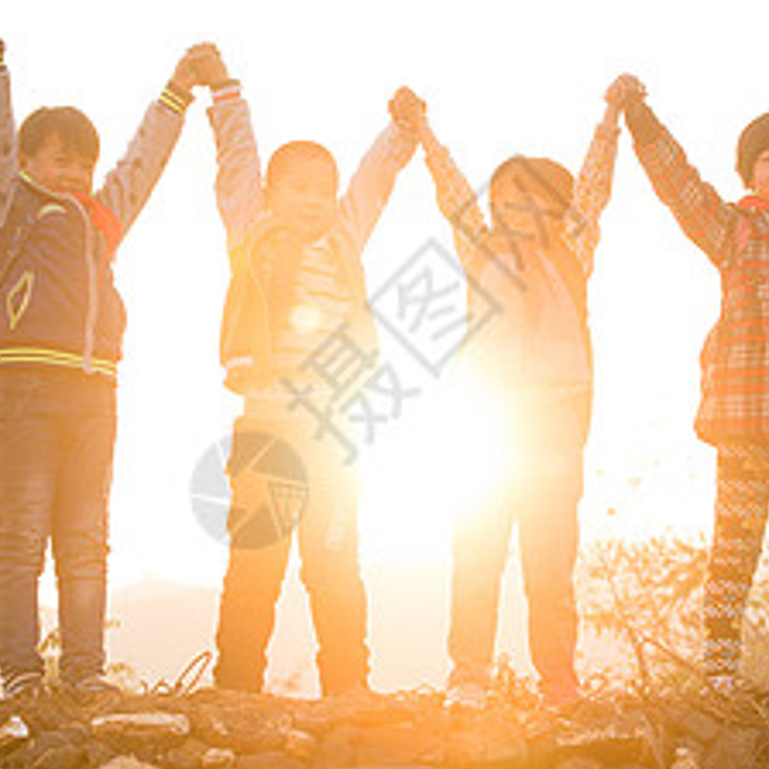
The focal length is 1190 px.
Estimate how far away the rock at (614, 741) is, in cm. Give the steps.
Opposite edges: (554, 741), (661, 741)
Physical size ≈ 33.5 cm
Apparent size = 661 - 554 = 107 px
Distance = focal length * physical size / apparent size = 1190 * 33.5 / 107 = 372.6 cm
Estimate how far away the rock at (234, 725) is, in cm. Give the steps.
Opposite edges: (189, 716), (291, 730)
Physical size ≈ 32.6 cm
Apparent size = sqrt((291 - 189)^2 + (730 - 716)^2) = 103 px
Distance = focal length * physical size / apparent size = 1190 * 32.6 / 103 = 376.6 cm
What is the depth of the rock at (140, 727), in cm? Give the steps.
Opposite edges: (90, 727), (190, 727)
Physical size ≈ 31.4 cm
Apparent size = 190 - 90 = 100 px
Distance = focal length * physical size / apparent size = 1190 * 31.4 / 100 = 373.7 cm
